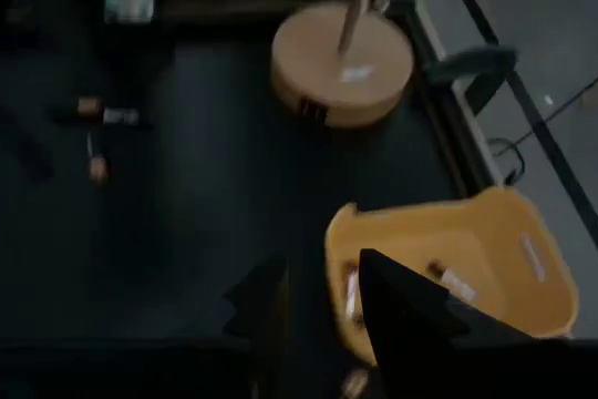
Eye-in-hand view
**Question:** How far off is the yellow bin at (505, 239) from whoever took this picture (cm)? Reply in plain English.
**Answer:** The camera sees the yellow bin at (505, 239) at a depth of 27.2 cm.

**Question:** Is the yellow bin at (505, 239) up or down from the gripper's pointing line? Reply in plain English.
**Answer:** In the gripper frame, the vertical direction toward the yellow bin at (505, 239) is down.

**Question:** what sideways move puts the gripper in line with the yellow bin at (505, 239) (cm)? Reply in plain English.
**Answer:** To be in line with the yellow bin at (505, 239), the fingertips should slide 15.5 cm right.

